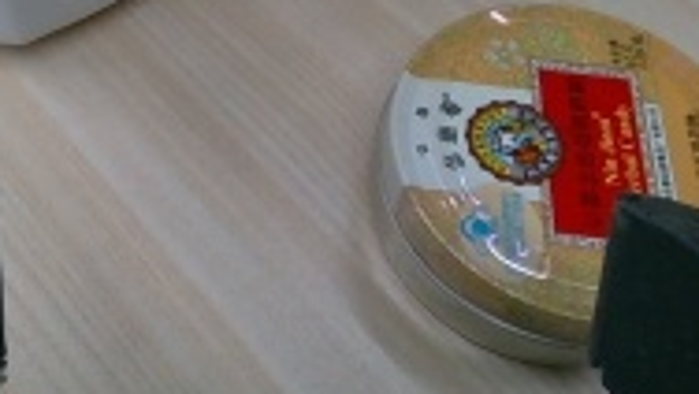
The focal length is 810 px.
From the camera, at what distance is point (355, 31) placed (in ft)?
0.64

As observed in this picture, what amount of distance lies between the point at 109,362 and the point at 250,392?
27 millimetres

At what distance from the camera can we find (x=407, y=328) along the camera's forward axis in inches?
6.32

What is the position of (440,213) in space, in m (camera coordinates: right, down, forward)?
(0.015, 0.003, 0.146)

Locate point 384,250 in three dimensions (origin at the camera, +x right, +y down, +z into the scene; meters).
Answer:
(0.006, 0.011, 0.167)

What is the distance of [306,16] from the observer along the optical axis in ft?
0.64

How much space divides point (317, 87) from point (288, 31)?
1.7cm

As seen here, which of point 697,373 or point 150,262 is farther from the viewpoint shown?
point 150,262

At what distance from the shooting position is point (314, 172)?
6.86 inches

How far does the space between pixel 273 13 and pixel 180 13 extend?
0.074 feet

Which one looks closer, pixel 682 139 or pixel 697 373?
pixel 697 373

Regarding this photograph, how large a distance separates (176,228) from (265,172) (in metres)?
0.02

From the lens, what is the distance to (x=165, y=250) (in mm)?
159

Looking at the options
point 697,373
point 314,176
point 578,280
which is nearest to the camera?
point 697,373

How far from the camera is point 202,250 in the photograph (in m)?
0.16

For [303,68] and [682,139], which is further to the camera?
[303,68]

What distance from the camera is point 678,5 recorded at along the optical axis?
219 mm

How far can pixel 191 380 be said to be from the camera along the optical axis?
14.7 cm

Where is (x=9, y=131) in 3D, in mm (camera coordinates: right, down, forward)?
(-73, -14, 164)

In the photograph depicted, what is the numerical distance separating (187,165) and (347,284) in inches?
1.64

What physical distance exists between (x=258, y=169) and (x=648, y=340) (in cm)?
9.5

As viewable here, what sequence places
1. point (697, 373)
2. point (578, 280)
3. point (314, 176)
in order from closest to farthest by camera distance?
point (697, 373) < point (578, 280) < point (314, 176)

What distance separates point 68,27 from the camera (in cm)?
18.1
